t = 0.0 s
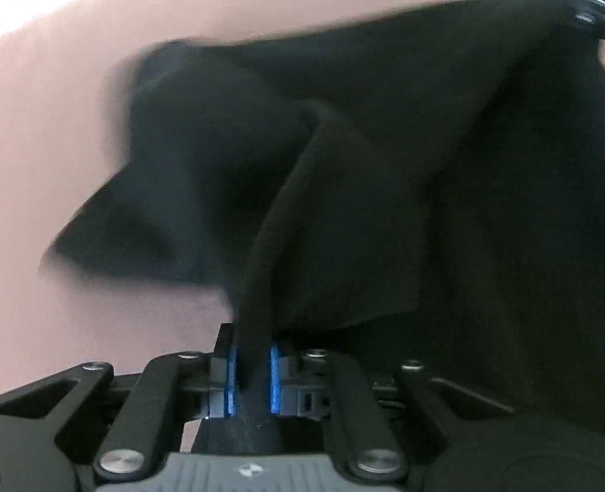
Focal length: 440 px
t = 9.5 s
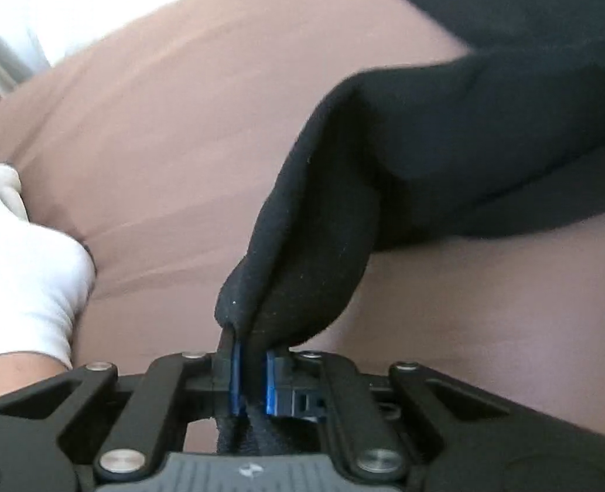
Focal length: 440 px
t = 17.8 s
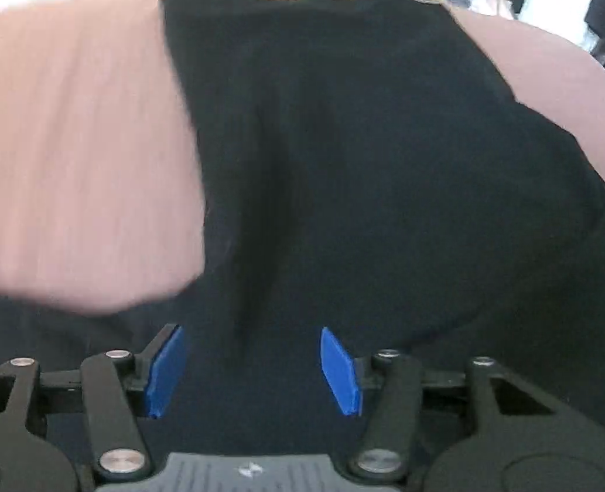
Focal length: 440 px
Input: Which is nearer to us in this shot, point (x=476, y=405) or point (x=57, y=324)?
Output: point (x=476, y=405)
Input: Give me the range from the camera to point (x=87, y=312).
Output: about 22.1 cm
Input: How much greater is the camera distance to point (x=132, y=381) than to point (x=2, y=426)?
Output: about 4.3 cm
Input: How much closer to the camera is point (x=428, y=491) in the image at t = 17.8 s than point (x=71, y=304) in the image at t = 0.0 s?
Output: 13.0 cm
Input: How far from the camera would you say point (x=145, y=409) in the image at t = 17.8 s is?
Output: about 9.9 cm
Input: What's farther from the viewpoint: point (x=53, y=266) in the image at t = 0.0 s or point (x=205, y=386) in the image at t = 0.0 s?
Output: point (x=53, y=266) in the image at t = 0.0 s
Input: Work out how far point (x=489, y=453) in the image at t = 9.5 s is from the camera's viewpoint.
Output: about 6.5 cm
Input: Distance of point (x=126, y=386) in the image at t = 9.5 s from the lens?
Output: about 9.2 cm
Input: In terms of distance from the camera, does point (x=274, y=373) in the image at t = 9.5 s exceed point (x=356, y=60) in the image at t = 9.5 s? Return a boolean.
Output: false
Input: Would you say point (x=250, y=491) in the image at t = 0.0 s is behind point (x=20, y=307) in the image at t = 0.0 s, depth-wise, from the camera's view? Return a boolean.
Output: false
